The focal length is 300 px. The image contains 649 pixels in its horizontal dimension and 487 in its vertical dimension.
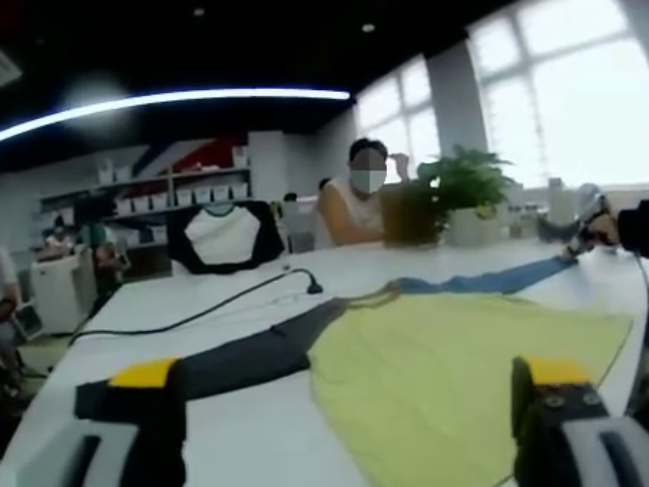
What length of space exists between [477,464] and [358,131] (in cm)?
473.9

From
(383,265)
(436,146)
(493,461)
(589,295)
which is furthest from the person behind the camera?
(436,146)

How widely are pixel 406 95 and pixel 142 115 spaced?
4259mm

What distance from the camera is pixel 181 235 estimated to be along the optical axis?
3.629ft

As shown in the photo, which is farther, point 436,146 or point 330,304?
point 436,146

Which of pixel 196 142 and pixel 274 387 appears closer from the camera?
pixel 274 387

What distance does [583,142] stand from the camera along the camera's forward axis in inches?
61.58

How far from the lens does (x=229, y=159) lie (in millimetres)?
5099

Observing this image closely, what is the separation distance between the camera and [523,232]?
3.078 feet

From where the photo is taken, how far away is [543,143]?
1910 mm

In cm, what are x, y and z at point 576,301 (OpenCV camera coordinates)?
(39.0, 9.8, 33.8)

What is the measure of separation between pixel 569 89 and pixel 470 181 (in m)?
1.849

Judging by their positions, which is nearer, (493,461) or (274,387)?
(493,461)

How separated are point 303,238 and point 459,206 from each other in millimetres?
1051

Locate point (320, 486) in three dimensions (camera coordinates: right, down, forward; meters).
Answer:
(-0.008, 0.168, 0.157)

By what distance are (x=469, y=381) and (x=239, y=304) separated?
49.4 cm

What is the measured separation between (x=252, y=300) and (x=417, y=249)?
61.8cm

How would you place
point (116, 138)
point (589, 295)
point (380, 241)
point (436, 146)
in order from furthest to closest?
point (116, 138) > point (436, 146) > point (380, 241) > point (589, 295)

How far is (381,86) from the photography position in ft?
12.321

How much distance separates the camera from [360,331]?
0.414 m

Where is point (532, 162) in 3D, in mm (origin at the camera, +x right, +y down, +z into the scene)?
(1778, -688, 2055)

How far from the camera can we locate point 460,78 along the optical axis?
250.5cm

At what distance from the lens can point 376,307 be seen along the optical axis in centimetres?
50.4
